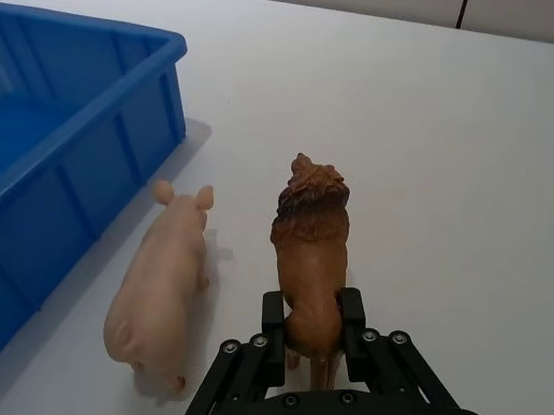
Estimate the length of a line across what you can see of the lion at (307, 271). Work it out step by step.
Physical span ≈ 2.7 cm
Opposite edges: (277, 270), (346, 273)
Span in the image = √((346 − 277)² + (273 − 270)²) = 69 px
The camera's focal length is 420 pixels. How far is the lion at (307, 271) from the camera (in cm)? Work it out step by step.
Distance from the camera = focal length × physical span ÷ span in the image = 420 × 2.7 ÷ 69 = 16.4 cm
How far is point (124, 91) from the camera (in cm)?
22.5
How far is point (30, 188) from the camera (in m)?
0.180
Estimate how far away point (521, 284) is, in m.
0.230
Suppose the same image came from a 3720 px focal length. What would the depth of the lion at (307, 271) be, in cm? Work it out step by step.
Distance from the camera = focal length × physical span ÷ span in the image = 3720 × 2.7 ÷ 69 = 145.6 cm
